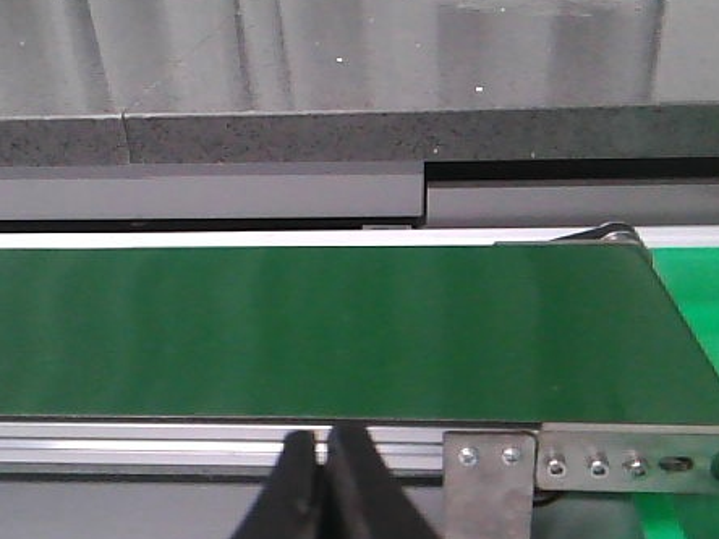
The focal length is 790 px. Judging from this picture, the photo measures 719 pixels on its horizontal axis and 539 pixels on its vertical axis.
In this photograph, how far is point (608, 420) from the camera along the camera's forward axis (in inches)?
11.77

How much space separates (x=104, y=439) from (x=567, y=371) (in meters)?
0.191

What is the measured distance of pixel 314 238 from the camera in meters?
0.614

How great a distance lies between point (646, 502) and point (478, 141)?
1.063 ft

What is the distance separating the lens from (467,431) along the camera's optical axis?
302 mm

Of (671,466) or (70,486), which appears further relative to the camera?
(70,486)

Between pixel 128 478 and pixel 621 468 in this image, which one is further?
pixel 128 478

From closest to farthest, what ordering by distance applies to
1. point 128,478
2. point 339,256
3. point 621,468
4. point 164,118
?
1. point 621,468
2. point 128,478
3. point 339,256
4. point 164,118

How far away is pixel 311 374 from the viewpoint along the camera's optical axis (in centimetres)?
33.4

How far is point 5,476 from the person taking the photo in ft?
1.177

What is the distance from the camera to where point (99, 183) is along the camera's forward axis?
2.053ft

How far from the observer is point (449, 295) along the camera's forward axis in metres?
0.388

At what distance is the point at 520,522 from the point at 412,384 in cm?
6.8

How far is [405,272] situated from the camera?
0.409 meters

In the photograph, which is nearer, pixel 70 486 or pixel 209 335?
pixel 209 335

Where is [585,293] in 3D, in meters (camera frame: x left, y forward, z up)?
(-0.107, 0.383, -0.012)

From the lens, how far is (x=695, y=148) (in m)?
0.570

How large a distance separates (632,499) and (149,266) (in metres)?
0.264

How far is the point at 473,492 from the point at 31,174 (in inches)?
18.35

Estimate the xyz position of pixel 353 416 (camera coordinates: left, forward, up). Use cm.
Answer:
(0.2, 30.8, -5.7)

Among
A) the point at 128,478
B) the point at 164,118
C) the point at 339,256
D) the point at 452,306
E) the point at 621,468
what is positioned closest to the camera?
the point at 621,468

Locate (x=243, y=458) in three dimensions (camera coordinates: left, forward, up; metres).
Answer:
(0.047, 0.318, -0.076)

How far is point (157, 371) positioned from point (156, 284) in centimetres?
8.1
